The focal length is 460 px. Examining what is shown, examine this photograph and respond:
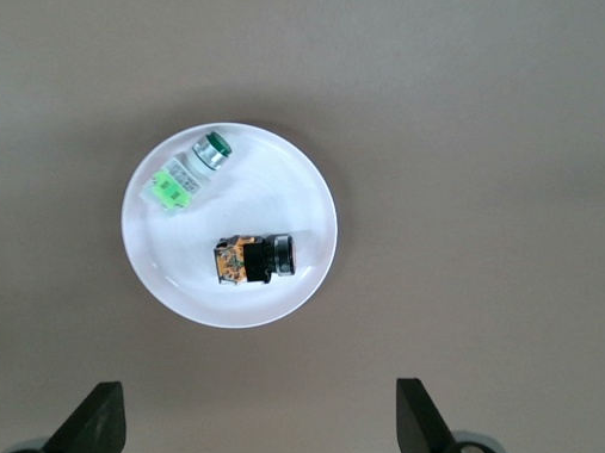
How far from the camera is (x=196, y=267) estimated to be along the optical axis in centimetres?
42.5

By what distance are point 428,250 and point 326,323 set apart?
0.118m

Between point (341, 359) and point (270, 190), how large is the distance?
0.184 meters

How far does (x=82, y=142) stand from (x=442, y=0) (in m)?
0.317

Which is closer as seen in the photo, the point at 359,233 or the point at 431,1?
the point at 431,1

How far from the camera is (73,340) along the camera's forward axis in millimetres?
447

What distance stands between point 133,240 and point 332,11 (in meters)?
0.255

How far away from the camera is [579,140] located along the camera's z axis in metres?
0.394

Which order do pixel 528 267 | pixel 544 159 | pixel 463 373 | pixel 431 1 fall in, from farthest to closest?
pixel 463 373 → pixel 528 267 → pixel 544 159 → pixel 431 1

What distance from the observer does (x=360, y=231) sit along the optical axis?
1.369 feet

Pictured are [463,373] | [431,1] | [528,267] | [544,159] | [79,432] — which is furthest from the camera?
[463,373]

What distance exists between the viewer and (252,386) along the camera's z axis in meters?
0.465

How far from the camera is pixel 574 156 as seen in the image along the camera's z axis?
1.306 feet

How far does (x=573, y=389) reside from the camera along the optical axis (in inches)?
18.49

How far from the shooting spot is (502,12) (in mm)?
363

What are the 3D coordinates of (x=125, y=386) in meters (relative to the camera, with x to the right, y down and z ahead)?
(-0.179, 0.163, 0.464)

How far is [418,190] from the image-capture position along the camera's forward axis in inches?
15.99

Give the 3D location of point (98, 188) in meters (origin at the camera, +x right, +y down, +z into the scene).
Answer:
(-0.181, -0.033, 0.402)

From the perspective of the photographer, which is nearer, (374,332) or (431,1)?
(431,1)

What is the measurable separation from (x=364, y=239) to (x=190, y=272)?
0.534 ft

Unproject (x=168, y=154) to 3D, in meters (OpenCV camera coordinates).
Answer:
(-0.112, -0.060, 0.383)

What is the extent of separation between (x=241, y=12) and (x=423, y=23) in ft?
0.472

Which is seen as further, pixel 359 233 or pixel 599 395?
pixel 599 395
